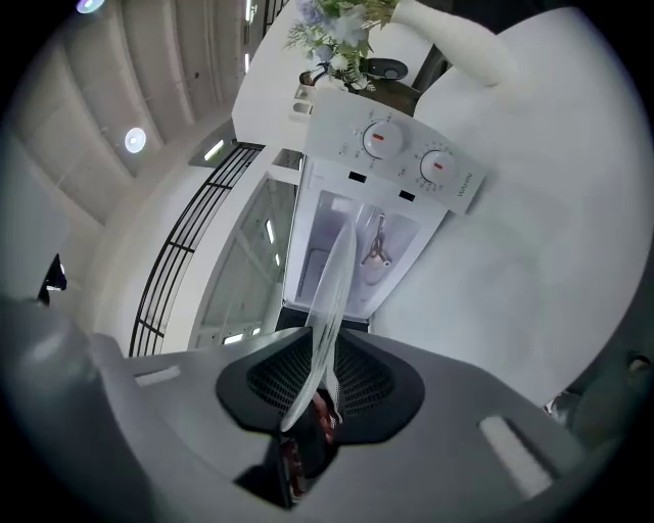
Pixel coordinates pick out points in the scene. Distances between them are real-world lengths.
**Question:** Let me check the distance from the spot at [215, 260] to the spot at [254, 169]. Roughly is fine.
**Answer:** ~2.0 m

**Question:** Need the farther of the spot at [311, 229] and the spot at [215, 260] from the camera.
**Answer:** The spot at [215, 260]

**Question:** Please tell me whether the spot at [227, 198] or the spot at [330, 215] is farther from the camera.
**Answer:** The spot at [227, 198]

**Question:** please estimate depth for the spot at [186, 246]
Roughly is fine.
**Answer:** ~2.2 m

